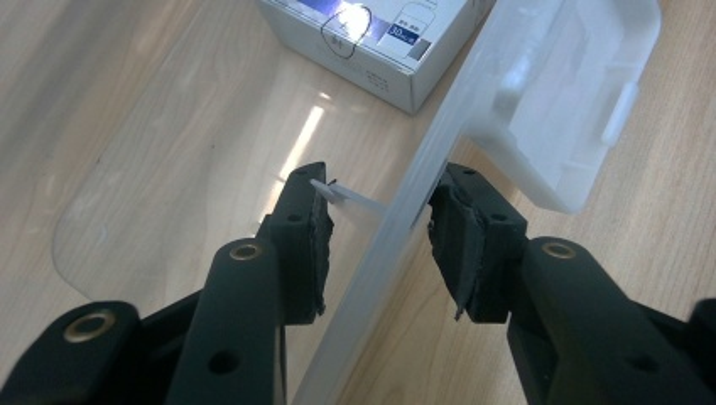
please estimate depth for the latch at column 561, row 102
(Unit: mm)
99 mm

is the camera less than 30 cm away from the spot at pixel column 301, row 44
Yes

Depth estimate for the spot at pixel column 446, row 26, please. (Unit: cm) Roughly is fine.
14 cm

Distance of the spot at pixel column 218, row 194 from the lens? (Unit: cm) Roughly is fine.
18 cm

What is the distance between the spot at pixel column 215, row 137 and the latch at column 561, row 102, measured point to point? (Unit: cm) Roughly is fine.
16 cm

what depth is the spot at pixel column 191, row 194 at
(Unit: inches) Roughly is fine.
7 in

